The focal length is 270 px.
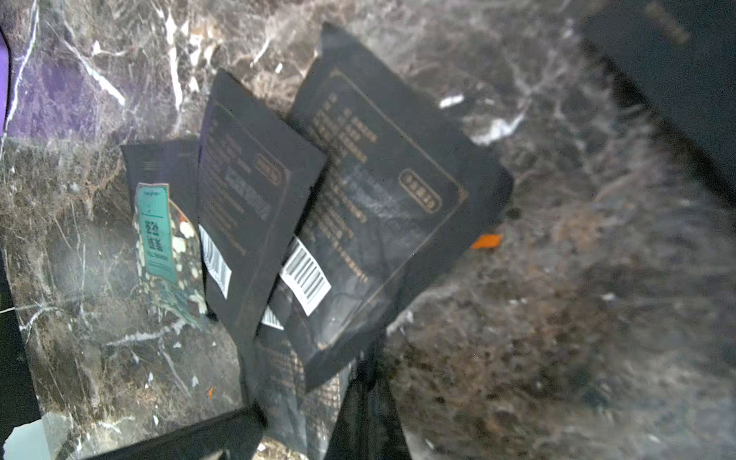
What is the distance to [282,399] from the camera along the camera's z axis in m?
0.12

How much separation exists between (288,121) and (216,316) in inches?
3.94

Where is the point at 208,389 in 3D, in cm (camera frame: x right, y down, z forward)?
(-9.0, 8.4, 14.6)

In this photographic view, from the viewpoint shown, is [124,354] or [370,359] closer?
[370,359]

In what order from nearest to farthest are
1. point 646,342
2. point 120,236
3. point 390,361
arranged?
point 646,342
point 390,361
point 120,236

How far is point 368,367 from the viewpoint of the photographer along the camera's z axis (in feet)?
0.31

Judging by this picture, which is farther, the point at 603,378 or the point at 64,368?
the point at 64,368

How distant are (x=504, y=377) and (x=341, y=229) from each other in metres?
0.06

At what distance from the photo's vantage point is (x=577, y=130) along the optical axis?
6.4 cm

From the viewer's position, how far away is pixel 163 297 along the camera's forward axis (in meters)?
0.15

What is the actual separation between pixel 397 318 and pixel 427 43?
7.8 cm

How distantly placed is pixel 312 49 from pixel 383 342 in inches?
3.86

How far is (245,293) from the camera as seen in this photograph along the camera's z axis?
11.4 centimetres

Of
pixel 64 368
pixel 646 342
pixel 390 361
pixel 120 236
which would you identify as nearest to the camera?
pixel 646 342

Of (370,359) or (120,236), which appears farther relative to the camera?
(120,236)

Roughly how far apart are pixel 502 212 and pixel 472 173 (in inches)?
0.50

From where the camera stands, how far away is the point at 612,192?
6.2 centimetres

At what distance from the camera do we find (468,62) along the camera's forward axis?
0.236 feet

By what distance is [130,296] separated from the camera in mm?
176

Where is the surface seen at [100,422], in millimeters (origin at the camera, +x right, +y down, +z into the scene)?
(-241, 161, 230)

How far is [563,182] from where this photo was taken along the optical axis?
66 mm

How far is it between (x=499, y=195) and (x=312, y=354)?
0.08 m

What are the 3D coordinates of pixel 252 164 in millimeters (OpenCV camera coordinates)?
(-47, -24, 106)
